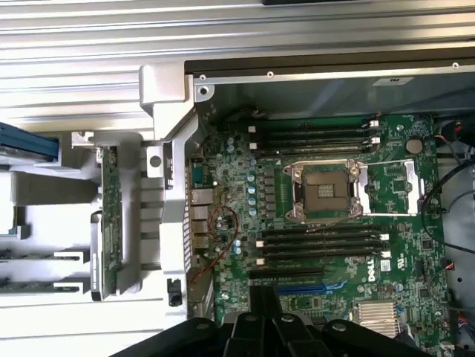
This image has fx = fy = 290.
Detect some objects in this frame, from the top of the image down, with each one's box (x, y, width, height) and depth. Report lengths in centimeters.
1. green circuit board: [190, 115, 262, 240]; 36.3 cm
2. green computer motherboard: [190, 115, 262, 240]; 35.9 cm
3. blue plastic part: [0, 123, 59, 36]; 27.5 cm
4. green circuit board: [92, 147, 30, 153]; 31.4 cm
5. black cable: [421, 159, 54, 95]; 34.5 cm
6. blue plastic part: [277, 280, 70, 15]; 34.7 cm
7. silver heat sink: [356, 301, 43, 37]; 34.7 cm

